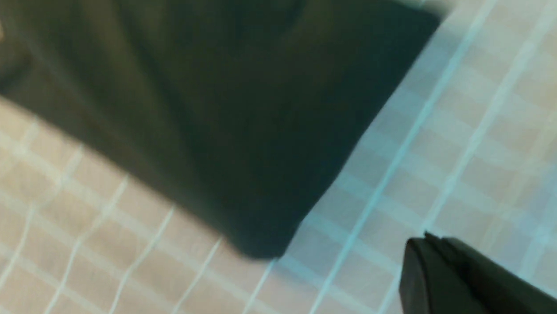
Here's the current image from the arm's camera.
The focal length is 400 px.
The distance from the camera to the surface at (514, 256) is 31.3 cm.
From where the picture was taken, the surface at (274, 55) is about 33.3 cm away.
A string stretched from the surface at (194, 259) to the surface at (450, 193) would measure 21.6 cm.
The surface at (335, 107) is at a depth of 32.7 cm.
